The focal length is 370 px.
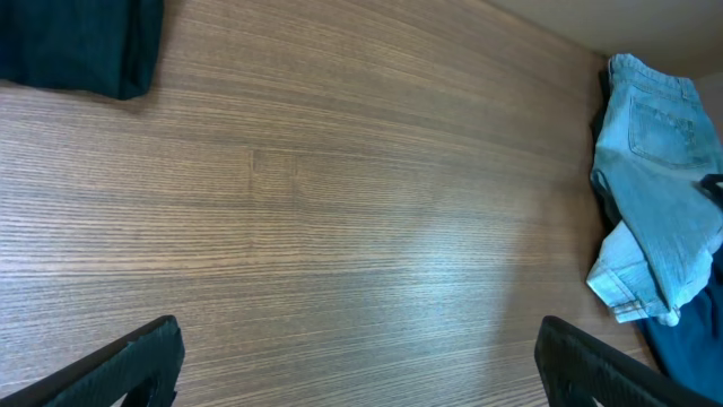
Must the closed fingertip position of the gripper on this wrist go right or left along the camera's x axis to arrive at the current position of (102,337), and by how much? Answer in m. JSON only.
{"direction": "left", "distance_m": 0.158}

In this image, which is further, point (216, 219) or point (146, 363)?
point (216, 219)

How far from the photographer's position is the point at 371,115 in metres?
0.37

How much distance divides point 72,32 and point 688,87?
37.86 inches

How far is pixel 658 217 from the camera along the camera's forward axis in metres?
0.51

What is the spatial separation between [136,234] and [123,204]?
2.3cm

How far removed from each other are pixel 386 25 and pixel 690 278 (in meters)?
0.49

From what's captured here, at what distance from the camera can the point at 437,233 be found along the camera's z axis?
37.5cm

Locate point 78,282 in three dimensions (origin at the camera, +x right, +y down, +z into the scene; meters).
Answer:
(-0.175, 0.048, 0.223)

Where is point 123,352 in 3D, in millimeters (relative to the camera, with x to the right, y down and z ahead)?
(-48, 29, 72)

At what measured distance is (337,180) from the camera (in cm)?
33.2

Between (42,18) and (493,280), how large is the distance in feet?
1.38

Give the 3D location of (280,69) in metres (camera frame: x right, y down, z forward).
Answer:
(-0.074, -0.123, 0.333)

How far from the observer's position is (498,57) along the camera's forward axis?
511 mm

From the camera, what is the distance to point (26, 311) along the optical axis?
209 mm

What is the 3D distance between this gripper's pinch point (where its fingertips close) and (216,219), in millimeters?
209

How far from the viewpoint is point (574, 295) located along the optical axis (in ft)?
1.51

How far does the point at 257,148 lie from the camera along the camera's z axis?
0.992ft

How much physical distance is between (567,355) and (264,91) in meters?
0.30

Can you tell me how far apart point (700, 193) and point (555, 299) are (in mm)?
318

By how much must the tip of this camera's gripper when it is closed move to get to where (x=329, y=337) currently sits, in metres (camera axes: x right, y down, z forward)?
(-0.025, 0.072, 0.197)

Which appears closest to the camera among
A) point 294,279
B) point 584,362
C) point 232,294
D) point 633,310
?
point 584,362

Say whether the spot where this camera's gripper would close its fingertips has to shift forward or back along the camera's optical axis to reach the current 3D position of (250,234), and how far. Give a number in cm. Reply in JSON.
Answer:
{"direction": "forward", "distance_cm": 18.7}

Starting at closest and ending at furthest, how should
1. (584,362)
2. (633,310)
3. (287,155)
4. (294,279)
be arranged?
(584,362) < (294,279) < (287,155) < (633,310)

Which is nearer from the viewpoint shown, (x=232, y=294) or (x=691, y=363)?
(x=232, y=294)

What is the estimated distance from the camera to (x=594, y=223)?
0.53m

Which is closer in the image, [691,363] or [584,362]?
[584,362]
